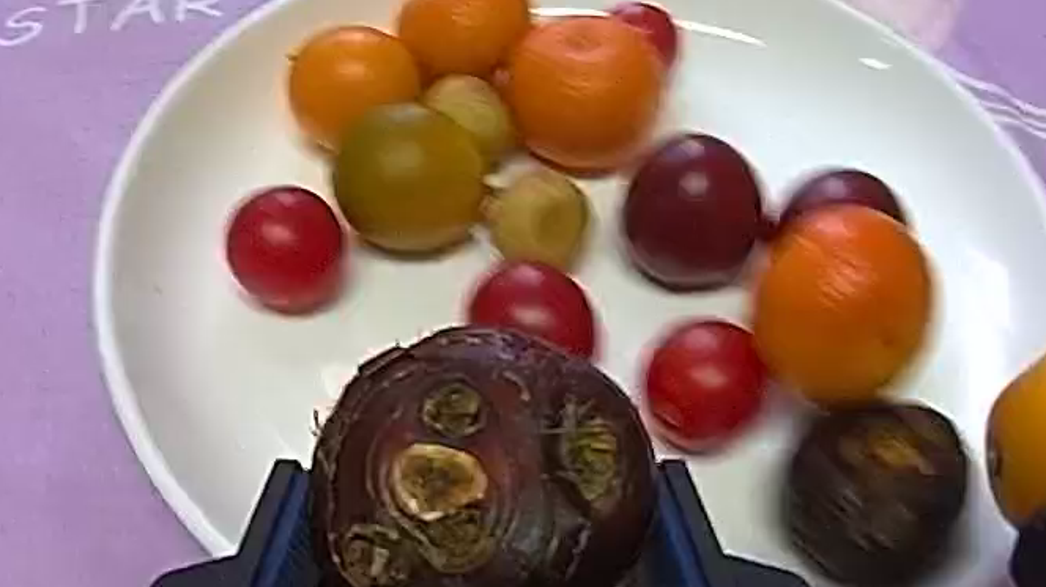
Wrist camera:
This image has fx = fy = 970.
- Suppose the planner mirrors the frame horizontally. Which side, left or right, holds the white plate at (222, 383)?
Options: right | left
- right
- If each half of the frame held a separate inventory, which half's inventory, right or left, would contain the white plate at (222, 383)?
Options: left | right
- left
